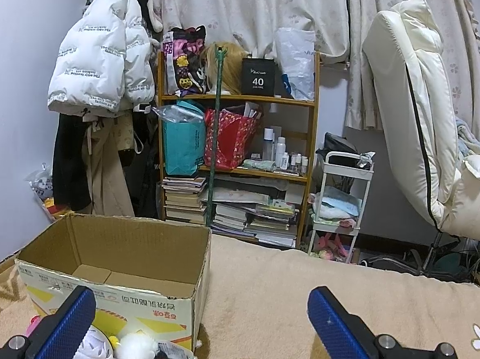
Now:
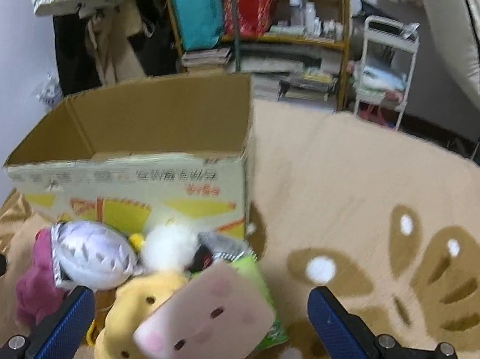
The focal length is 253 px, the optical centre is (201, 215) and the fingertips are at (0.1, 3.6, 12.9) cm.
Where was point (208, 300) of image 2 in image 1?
out of view
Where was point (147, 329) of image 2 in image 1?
out of view
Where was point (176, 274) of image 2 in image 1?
out of view
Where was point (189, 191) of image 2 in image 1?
[155, 314]
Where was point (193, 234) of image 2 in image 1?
[154, 343]
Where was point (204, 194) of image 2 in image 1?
[165, 317]
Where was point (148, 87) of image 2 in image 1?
[133, 225]
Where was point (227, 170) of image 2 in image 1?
[181, 304]
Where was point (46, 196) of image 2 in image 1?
[46, 293]
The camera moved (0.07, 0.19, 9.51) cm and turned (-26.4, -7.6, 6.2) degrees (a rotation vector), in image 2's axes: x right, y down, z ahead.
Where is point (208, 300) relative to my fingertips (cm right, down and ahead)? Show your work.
Match in image 1: out of view, so can't triangulate
Estimated depth ≈ 12.8 cm
Right of the camera ≈ 0.3 cm
Down from the camera ≈ 4.5 cm
Offset = (right, down, depth) - fingertips = (0.3, 4.5, 12.8) - (0.1, 3.6, 12.9) = (0.2, 0.9, -0.1) cm
If I closed now, would that point be between the fingertips? yes
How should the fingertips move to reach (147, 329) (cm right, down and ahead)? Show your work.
Match in image 1: out of view, so can't triangulate
Estimated depth ≈ 12.6 cm
Right of the camera ≈ -3.0 cm
Down from the camera ≈ 6.3 cm
Offset = (right, down, depth) - fingertips = (-3.0, 6.3, 12.6) - (0.1, 3.6, 12.9) = (-3.1, 2.7, -0.3) cm
If I closed now, would that point be between the fingertips? no
